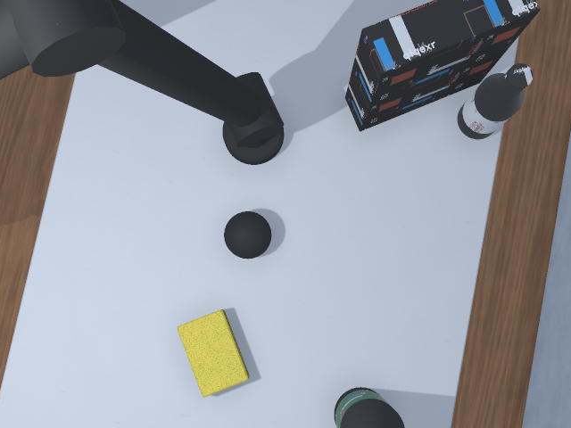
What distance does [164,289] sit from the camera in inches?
46.76

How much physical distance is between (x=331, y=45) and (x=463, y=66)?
24.5 cm

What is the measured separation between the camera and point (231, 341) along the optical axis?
1140mm

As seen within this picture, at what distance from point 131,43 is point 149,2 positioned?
0.641 metres

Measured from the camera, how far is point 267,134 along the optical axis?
3.489 ft

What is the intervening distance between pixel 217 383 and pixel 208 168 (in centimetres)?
30.9

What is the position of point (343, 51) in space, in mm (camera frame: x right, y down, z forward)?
(85, -241, 1226)

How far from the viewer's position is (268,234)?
114.5cm

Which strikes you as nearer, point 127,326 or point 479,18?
point 479,18

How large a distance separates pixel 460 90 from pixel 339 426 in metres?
0.520

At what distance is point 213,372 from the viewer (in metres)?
1.135

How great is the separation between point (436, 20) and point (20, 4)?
516 millimetres

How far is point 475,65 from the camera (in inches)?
42.46

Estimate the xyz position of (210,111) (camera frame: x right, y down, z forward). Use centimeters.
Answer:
(-8.1, -11.0, 89.4)

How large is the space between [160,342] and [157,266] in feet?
0.357

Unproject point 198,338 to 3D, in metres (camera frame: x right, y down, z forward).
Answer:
(-0.120, 0.171, 1.141)

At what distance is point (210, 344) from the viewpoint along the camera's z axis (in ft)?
3.739

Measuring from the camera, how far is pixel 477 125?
1.138m

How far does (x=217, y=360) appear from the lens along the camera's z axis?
113.7 centimetres
